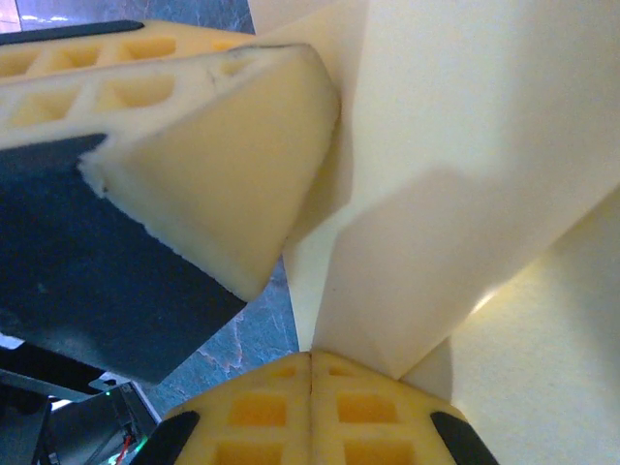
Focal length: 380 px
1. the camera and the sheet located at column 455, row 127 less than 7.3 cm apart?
Yes
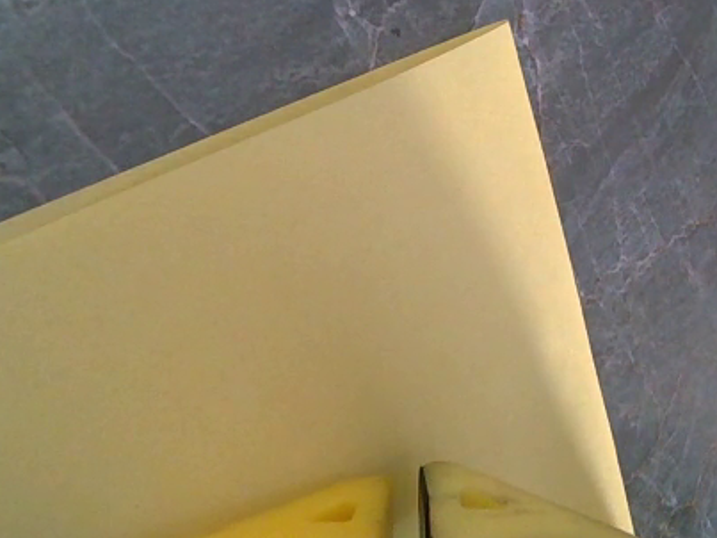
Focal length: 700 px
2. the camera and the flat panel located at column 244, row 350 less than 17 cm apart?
Yes
